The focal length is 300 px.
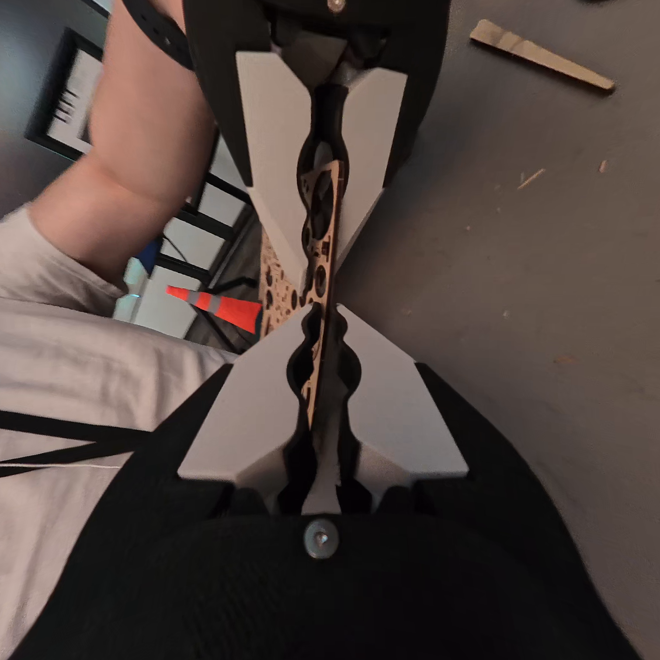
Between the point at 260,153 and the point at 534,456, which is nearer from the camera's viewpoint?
the point at 534,456

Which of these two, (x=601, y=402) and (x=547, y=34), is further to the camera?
(x=547, y=34)

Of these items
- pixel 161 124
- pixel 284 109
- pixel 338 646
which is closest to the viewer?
pixel 338 646

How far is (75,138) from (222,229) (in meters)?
1.096

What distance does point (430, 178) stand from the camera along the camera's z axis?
6.48 inches

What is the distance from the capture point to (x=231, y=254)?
3432 millimetres

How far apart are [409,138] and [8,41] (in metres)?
1.557

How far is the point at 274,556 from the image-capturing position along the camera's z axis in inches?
1.88

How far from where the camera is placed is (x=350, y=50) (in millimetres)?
118

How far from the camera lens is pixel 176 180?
0.297 meters

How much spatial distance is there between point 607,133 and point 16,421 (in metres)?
0.432

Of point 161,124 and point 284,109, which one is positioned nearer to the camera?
point 284,109

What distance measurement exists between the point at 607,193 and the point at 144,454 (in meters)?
0.154

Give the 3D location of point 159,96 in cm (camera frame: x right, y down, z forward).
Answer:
(-13.0, -17.9, 22.6)

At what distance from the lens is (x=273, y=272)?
0.203 m

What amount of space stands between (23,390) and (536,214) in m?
0.409

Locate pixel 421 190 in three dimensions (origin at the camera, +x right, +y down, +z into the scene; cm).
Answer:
(5.1, -7.9, 16.8)

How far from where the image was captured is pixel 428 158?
0.560 ft

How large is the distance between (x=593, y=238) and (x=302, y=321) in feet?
0.334

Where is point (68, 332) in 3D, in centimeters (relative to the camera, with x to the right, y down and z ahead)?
(-28.0, 0.2, 31.4)

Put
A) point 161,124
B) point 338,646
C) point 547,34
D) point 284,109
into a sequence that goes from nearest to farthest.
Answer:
point 338,646
point 284,109
point 547,34
point 161,124

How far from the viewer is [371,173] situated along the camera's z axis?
130mm

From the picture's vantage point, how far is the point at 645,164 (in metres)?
0.092
